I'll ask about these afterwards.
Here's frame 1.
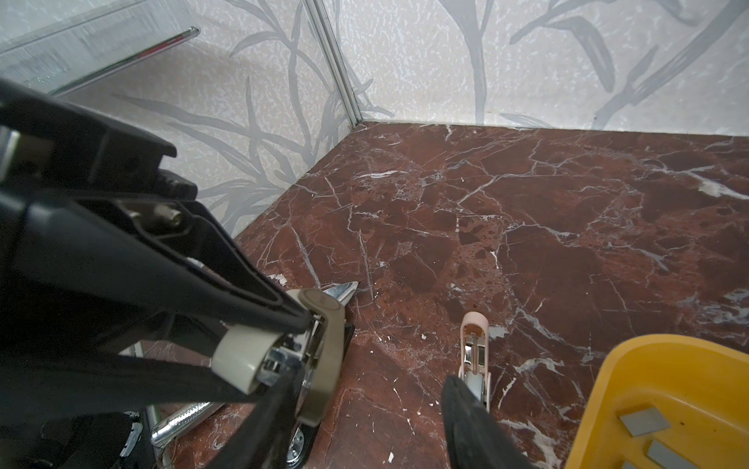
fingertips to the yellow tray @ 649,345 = 21.7 cm
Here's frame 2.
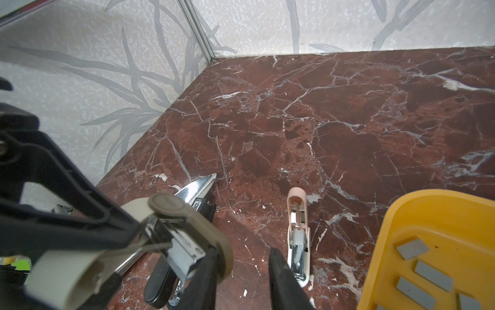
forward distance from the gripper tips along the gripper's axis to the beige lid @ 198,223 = 1.5 cm
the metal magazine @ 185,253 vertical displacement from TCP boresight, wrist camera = up: 0.4 cm
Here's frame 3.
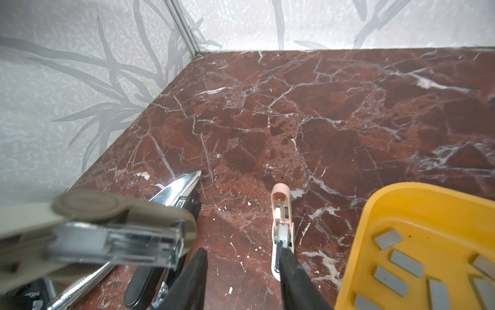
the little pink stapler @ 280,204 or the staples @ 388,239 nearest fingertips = the little pink stapler
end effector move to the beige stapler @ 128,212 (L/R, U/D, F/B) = left: 5.4 cm; up: 2.6 cm; forward: 0.4 cm
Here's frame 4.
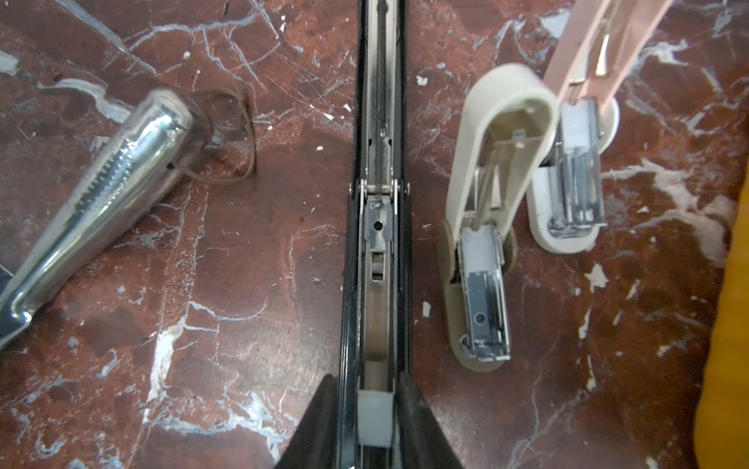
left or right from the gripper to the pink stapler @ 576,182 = right
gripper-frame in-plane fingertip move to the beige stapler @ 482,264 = right: 5.1 cm; up: 2.7 cm
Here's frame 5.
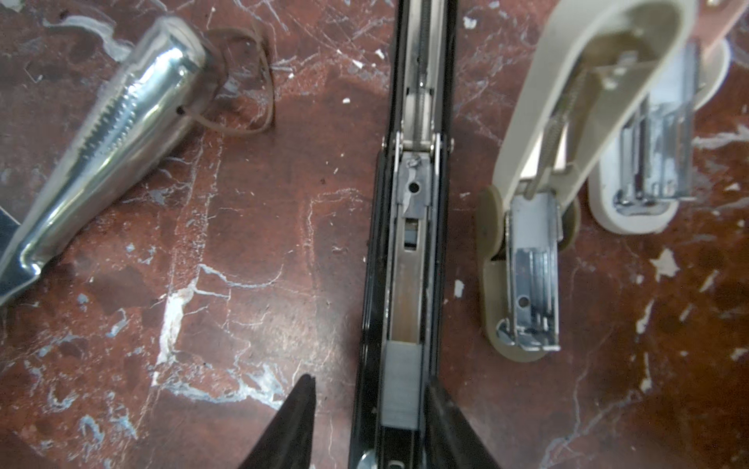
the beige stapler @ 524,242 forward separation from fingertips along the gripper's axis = 2.1 cm
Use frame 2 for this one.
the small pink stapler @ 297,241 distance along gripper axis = 9.5 cm
